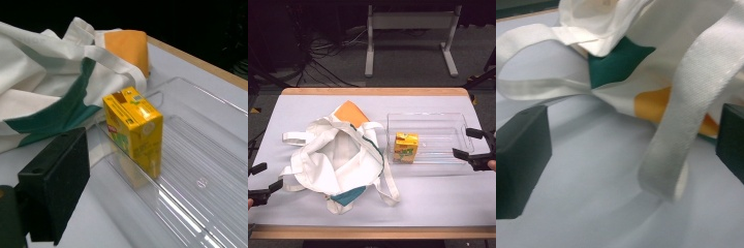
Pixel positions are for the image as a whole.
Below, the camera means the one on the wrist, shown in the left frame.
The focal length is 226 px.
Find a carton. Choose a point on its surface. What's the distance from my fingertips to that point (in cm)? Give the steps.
Where the fingertips would meet: pixel (168, 137), depth ≈ 11.2 cm
Carton: pixel (134, 129), depth ≈ 22.4 cm
Ahead = object depth − fingertip depth = 22.4 − 11.2 = 11.2 cm
Right of the fingertips ≈ -2.4 cm
Down from the fingertips ≈ -0.1 cm
Total distance = √(ahead² + right² + down²) = √(11.2² + (-2.4)² + (-0.1)²) = 11.5 cm
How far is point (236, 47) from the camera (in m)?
1.933
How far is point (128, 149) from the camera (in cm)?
24.7
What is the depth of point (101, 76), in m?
0.369
